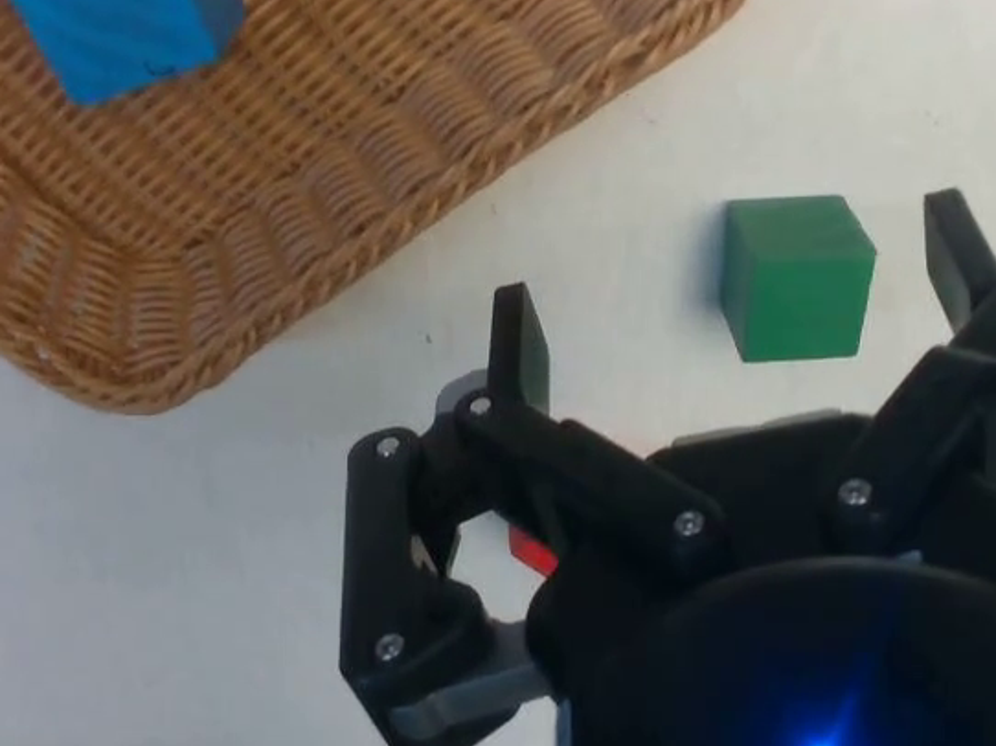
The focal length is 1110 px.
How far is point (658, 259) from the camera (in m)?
0.478
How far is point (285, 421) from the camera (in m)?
0.508
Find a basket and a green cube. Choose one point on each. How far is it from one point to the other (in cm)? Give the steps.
Basket: pixel (368, 164), depth ≈ 40.0 cm
Green cube: pixel (796, 278), depth ≈ 43.1 cm
Difference in the image plane ≈ 16.3 cm
Depth difference = 43.1 - 40.0 = 3.1 cm
Total distance = sqrt(difference in the image plane^2 + depth difference^2) = sqrt(16.3^2 + 3.1^2) = 16.6 cm
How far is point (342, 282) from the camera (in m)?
0.392
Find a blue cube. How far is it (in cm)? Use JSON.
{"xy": [120, 19], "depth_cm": 32.9}
